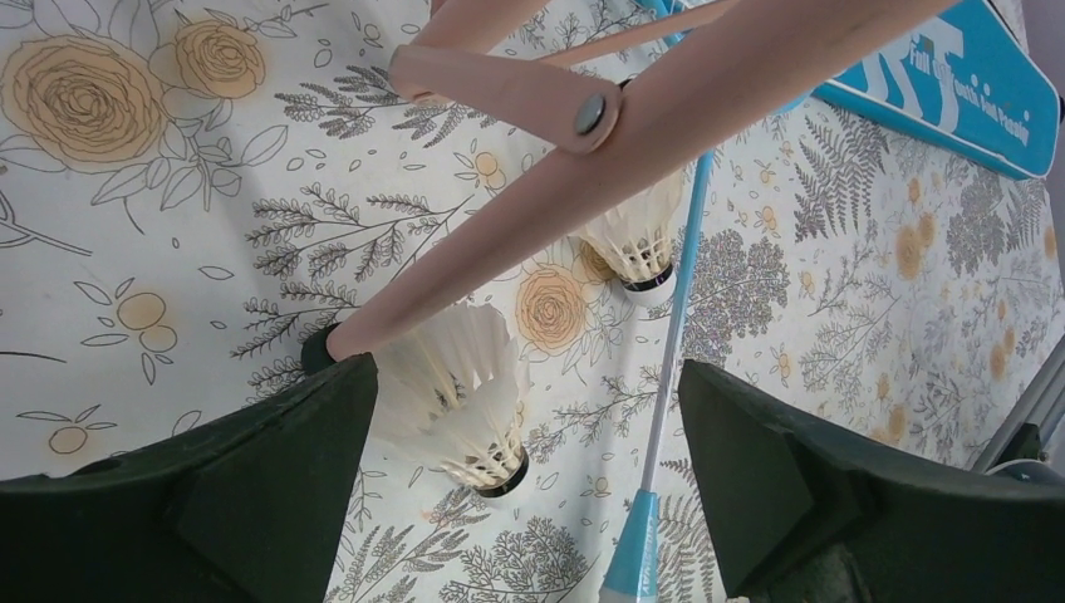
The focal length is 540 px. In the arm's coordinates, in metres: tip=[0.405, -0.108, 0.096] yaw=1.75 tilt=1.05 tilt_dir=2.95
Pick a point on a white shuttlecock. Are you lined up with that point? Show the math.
White shuttlecock: at (452, 373)
Going straight down, the gripper lands at: (459, 368)
Error right in the image ~ -0.001 m
Error up in the image ~ -0.002 m
Image right, in the arm's axes = (cos(yaw), sin(yaw)) = (cos(1.75), sin(1.75)) = (-0.178, 0.984)
Image up, in the arm's axes = (-sin(yaw), cos(yaw)) = (-0.984, -0.178)
Move = error right * image right + error up * image up = -0.001 * (-0.178, 0.984) + (-0.002) * (-0.984, -0.178) = (0.002, -0.001) m
Target = tip + move = (0.405, -0.108) + (0.002, -0.001) = (0.407, -0.109) m
Length of the move = sqrt(0.002**2 + (-0.001)**2) = 0.002 m
Lined up (within 0.02 m)? 0.002 < 0.02, so yes
